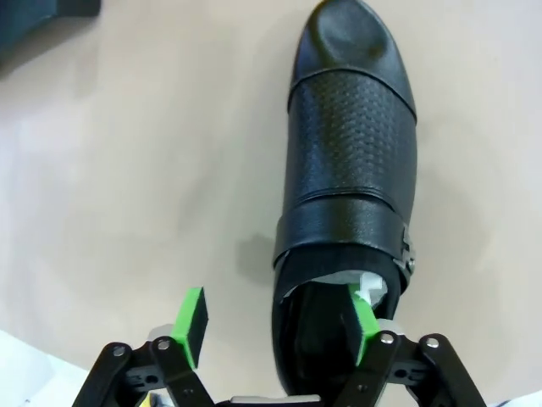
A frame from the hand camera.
From where the picture was taken, the surface at 460,130 is about 19.1 centimetres away.
The surface at 233,158 sits 22.7 centimetres from the camera.
The distance from the camera to the surface at 496,165 is 18.9 centimetres.
The Euclidean distance from the surface at 265,31 to the surface at 480,37 measures 17.0 centimetres.
